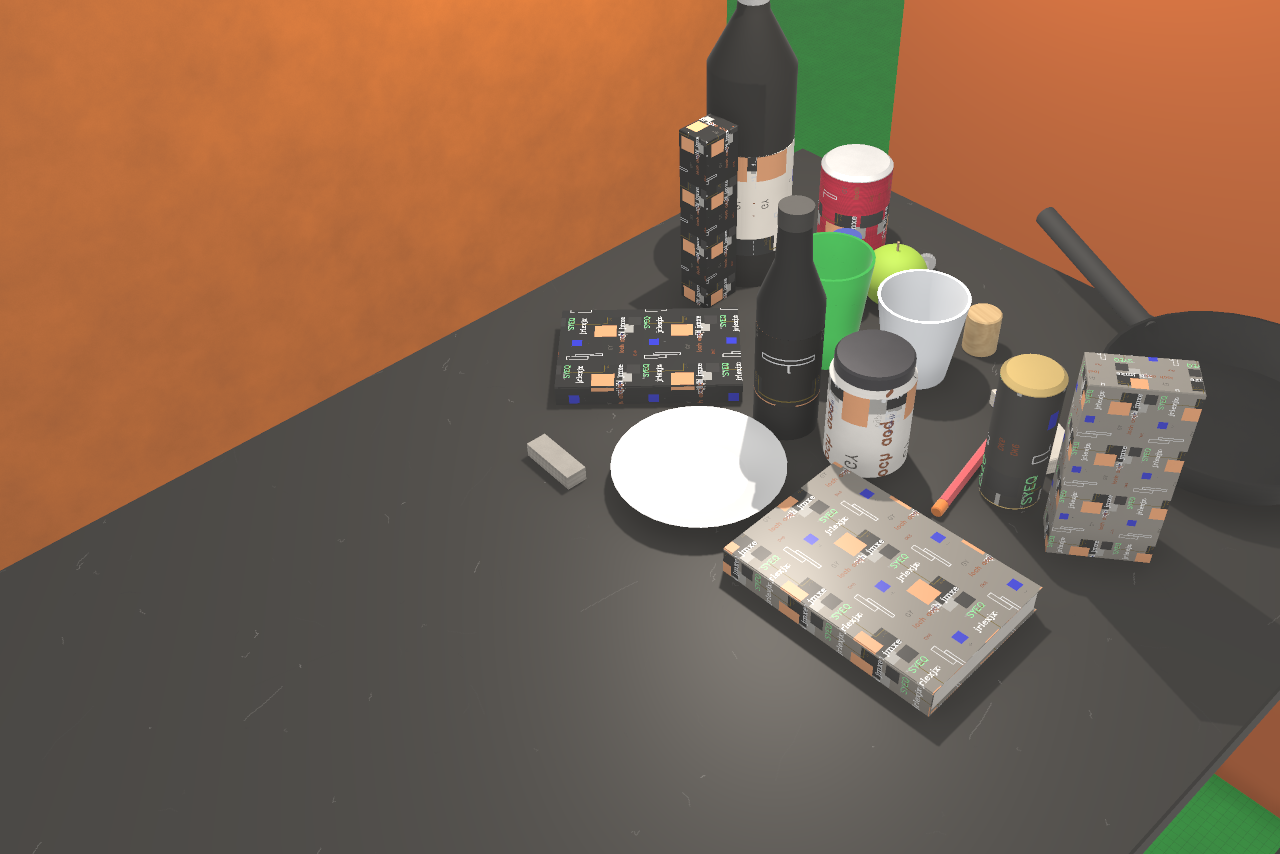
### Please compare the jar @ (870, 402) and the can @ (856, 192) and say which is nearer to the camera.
the jar

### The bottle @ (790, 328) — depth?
approx. 1.083 m

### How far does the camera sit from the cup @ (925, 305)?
approx. 1.226 m

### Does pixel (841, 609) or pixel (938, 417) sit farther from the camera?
pixel (938, 417)

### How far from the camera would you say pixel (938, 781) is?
approx. 0.899 m

